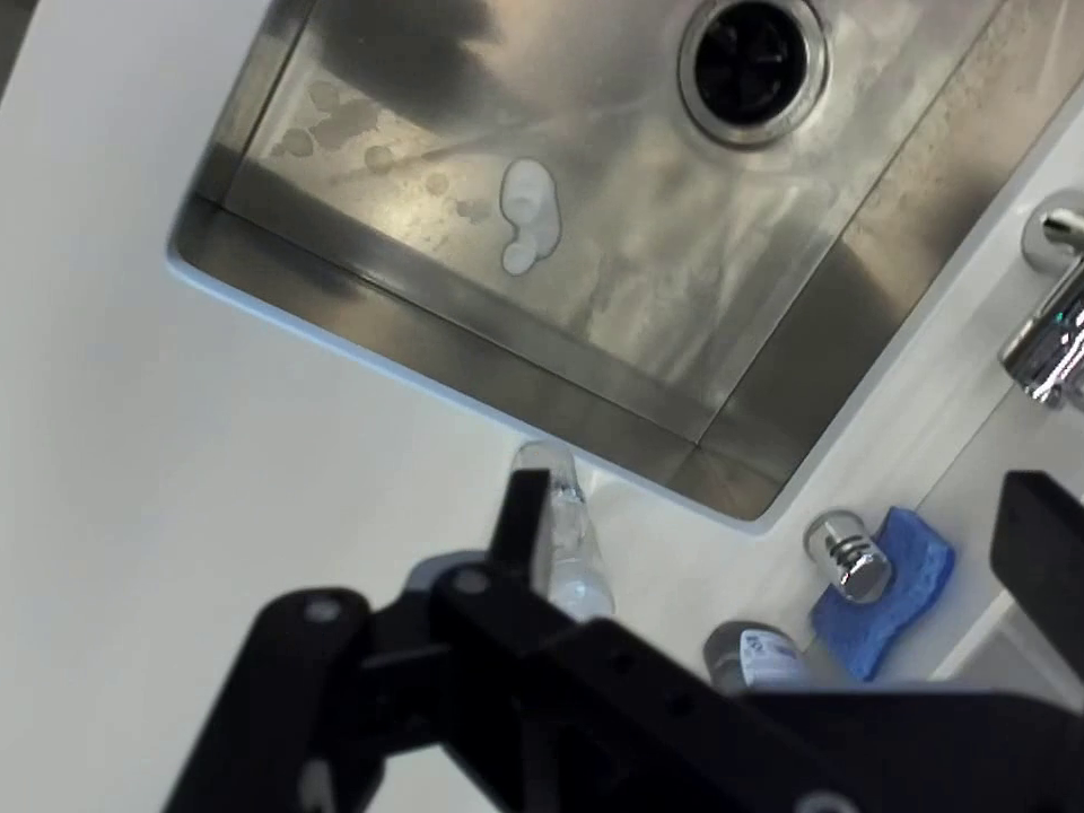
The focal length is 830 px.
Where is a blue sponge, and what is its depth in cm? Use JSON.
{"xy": [859, 628], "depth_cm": 56.2}
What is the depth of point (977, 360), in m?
0.559
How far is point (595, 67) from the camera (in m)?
0.594
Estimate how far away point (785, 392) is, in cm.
73.0
